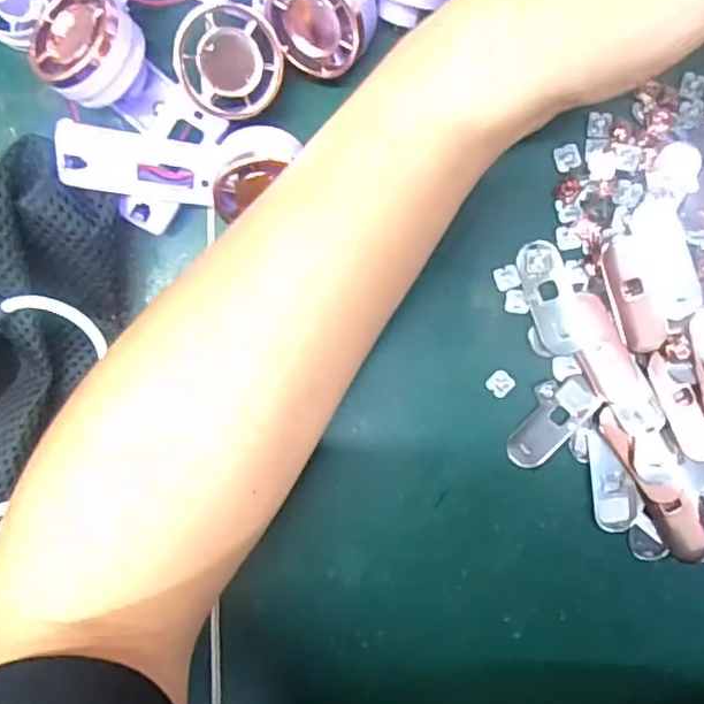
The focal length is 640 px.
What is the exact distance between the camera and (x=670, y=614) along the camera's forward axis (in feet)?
0.94

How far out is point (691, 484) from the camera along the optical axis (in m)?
0.28

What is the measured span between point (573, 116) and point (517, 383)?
11.6cm

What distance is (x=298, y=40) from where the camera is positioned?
0.26m

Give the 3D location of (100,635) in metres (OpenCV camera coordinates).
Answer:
(-0.080, 0.091, 0.204)

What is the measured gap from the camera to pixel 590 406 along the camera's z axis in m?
0.28

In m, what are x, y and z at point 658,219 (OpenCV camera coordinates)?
(0.128, -0.055, 0.266)

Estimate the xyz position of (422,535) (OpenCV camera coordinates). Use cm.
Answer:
(3.3, 8.5, 29.3)

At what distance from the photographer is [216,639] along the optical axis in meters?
0.30

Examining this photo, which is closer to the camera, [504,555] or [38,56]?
[38,56]

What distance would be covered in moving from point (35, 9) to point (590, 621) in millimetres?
355

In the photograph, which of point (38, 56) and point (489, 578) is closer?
point (38, 56)

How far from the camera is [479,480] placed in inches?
11.39

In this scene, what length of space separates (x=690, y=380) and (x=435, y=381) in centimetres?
10.8

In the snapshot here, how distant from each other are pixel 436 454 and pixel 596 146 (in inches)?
5.88

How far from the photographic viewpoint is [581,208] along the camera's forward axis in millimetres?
275

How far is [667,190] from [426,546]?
186mm

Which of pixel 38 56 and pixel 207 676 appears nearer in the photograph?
pixel 38 56

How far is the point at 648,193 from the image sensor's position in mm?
266

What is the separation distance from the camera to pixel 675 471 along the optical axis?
27.6 cm
